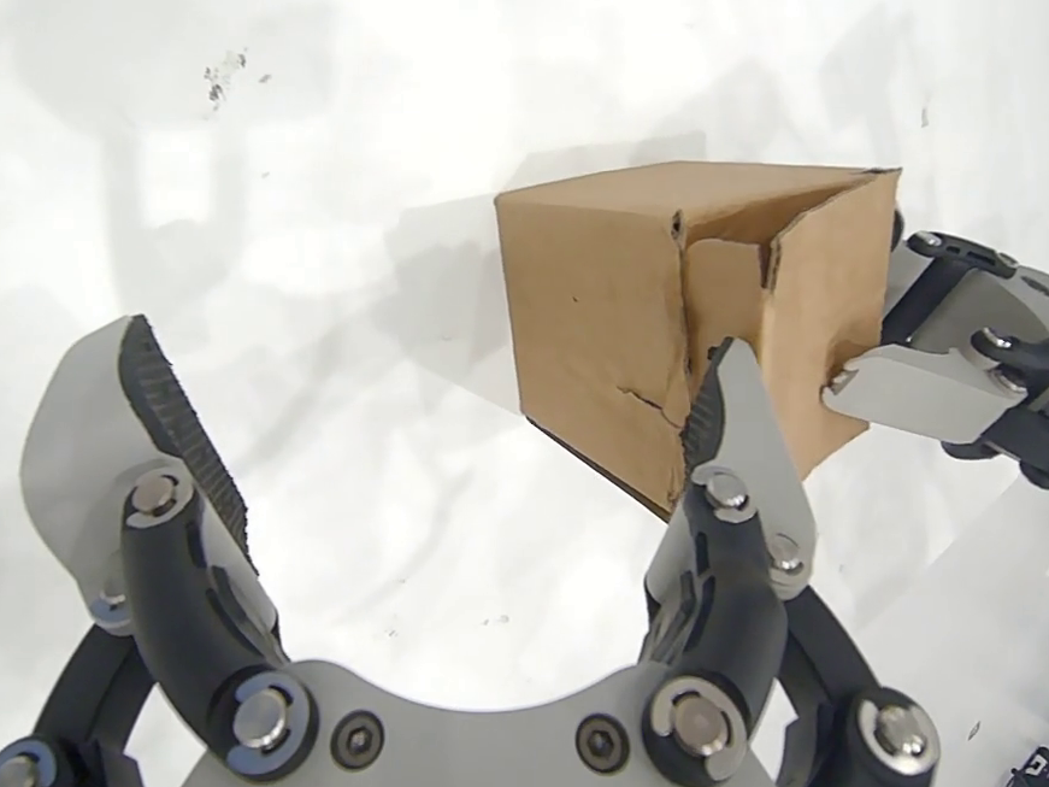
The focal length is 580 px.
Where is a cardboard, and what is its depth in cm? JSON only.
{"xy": [628, 274], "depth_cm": 14.8}
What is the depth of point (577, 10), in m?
0.182
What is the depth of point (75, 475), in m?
0.075
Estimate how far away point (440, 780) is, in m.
0.056
